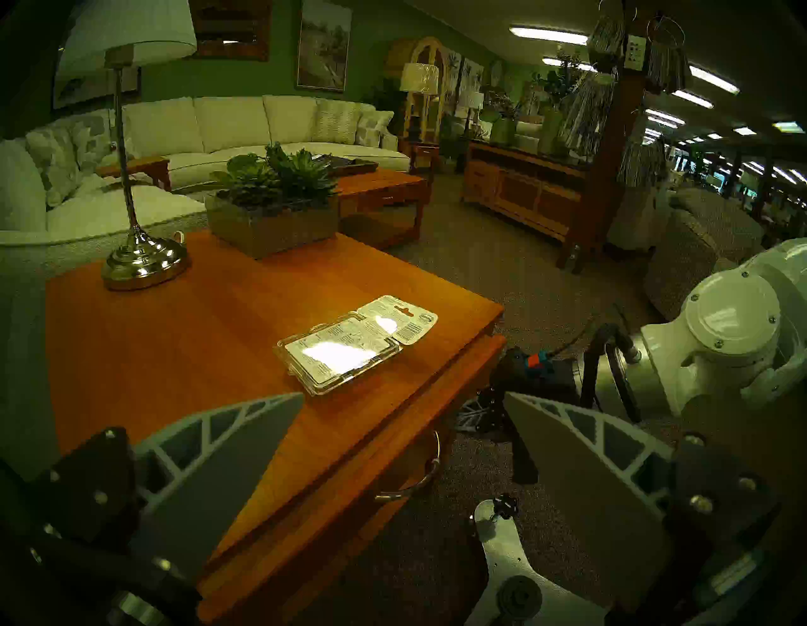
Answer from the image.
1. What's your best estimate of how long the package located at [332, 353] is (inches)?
6.9 inches
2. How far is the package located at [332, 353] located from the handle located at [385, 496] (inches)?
5.9 inches
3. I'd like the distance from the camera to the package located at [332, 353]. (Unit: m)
0.315 metres
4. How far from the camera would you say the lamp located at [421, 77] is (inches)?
102.9 inches
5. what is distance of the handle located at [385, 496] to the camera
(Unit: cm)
28.5 centimetres
